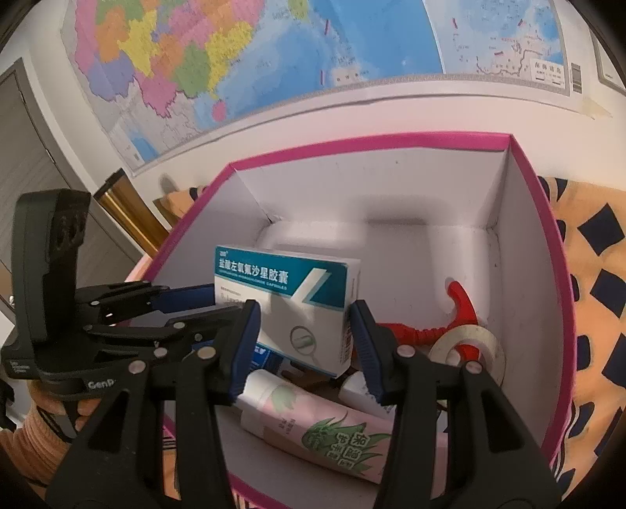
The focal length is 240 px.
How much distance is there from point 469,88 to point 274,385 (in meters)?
0.27

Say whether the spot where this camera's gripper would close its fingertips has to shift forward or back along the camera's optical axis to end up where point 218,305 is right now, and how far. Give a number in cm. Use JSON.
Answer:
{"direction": "forward", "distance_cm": 5.2}

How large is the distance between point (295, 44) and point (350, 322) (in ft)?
0.79

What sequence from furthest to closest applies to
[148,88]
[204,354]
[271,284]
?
[148,88] → [271,284] → [204,354]

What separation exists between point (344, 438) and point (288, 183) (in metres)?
0.24

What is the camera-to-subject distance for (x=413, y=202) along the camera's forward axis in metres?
0.21

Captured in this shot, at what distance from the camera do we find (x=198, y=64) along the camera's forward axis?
0.729 feet

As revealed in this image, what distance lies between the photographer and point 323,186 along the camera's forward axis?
241 mm

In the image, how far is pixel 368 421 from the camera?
10.0 centimetres

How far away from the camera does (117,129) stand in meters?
0.42

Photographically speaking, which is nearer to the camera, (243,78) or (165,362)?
(165,362)

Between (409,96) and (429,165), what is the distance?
2.68 inches

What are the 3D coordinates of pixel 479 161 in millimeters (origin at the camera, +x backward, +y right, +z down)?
(-142, 136, -65)

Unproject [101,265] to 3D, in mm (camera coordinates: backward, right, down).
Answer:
(-1021, -1158, 112)

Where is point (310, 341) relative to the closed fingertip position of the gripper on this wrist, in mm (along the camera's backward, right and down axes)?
(4, 2, 16)

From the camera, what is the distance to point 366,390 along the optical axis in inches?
4.94

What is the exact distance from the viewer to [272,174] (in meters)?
0.25

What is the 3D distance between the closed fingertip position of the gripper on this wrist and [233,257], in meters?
0.07

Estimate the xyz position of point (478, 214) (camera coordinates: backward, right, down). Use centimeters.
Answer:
(-18.1, 16.4, -2.9)

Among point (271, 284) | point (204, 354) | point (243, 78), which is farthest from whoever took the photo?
point (243, 78)

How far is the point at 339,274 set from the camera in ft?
0.38

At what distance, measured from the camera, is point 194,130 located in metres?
0.33

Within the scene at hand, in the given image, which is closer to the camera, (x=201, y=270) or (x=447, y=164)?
(x=447, y=164)

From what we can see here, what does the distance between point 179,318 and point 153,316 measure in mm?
99

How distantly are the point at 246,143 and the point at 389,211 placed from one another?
0.21 m

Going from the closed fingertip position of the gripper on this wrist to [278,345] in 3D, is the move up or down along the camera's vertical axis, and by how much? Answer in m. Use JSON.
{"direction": "down", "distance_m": 0.025}

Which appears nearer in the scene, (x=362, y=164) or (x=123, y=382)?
(x=123, y=382)
